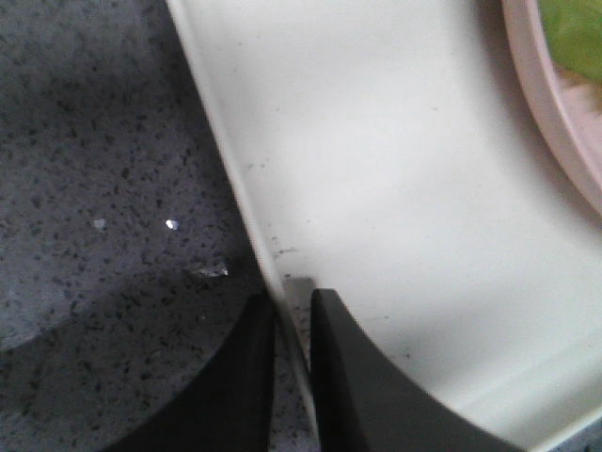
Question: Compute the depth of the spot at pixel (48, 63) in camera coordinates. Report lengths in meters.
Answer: About 0.125 meters

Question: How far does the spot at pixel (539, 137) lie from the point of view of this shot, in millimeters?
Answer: About 154 millimeters

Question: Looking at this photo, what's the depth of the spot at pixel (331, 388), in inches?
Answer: About 3.4 inches

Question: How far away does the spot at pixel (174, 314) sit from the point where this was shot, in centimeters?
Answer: About 13.4 centimeters

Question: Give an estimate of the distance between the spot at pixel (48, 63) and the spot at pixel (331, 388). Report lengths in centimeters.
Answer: About 10.8 centimeters

